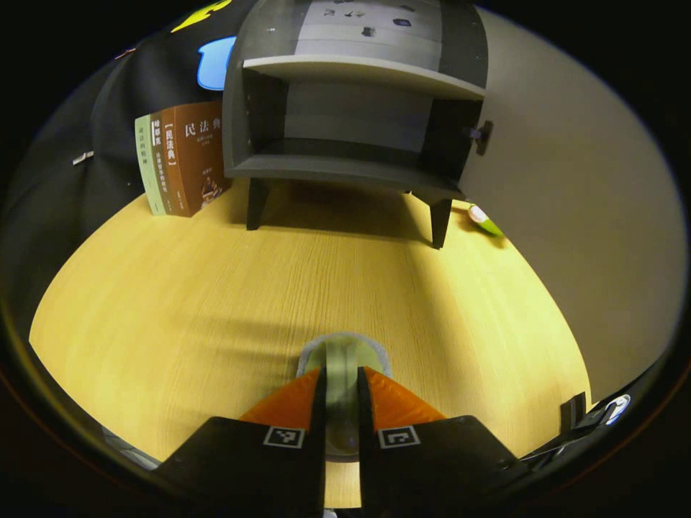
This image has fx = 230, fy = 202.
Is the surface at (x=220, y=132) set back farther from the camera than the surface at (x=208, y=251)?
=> Yes
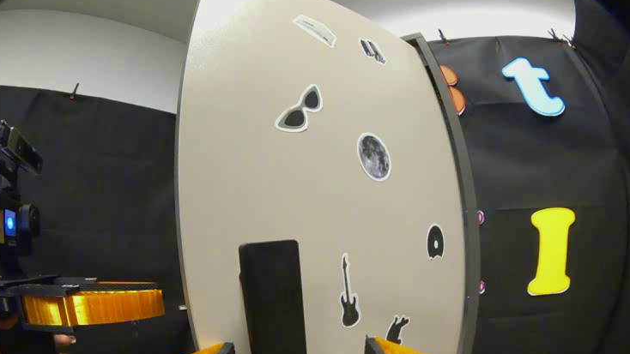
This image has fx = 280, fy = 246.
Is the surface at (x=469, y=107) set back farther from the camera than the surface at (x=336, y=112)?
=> Yes
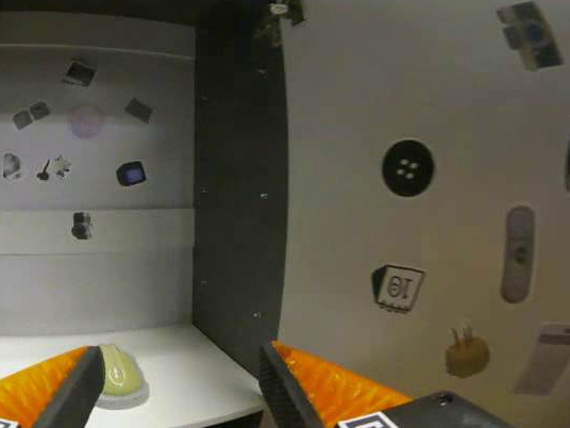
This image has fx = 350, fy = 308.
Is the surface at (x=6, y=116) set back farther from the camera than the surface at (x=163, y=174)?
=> No
